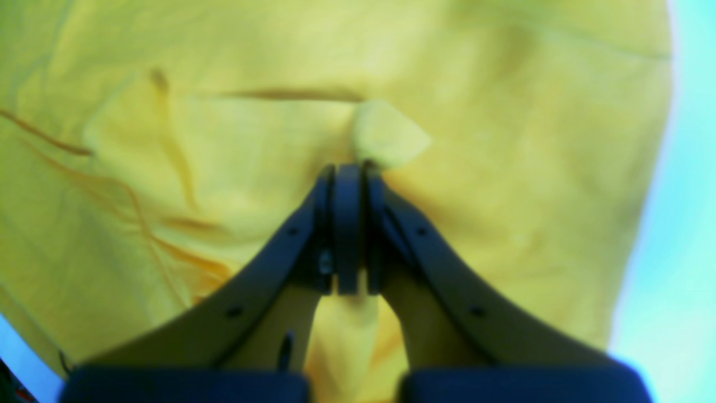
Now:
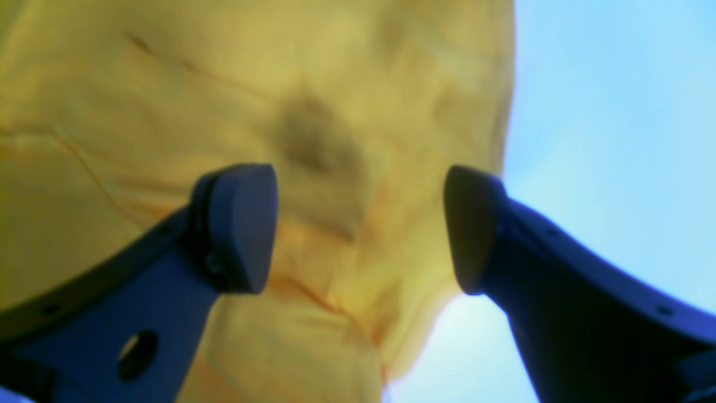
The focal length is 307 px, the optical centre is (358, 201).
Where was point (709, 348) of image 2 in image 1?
on the gripper
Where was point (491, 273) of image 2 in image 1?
on the gripper
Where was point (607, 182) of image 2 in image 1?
out of view
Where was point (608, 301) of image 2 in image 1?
on the gripper
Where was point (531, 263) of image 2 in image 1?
on the gripper
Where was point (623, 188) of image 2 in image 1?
out of view
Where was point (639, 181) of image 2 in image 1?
out of view
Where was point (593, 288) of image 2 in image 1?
on the gripper
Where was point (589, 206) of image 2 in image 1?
out of view
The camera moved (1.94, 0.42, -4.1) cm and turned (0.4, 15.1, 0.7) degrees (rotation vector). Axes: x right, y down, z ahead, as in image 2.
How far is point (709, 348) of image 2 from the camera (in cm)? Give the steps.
Match in image 1: it moves with the camera, so can't triangulate
Estimated depth ~ 4.1 cm
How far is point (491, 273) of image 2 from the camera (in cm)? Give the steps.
Match in image 1: it moves with the camera, so can't triangulate
Estimated depth ~ 7.9 cm
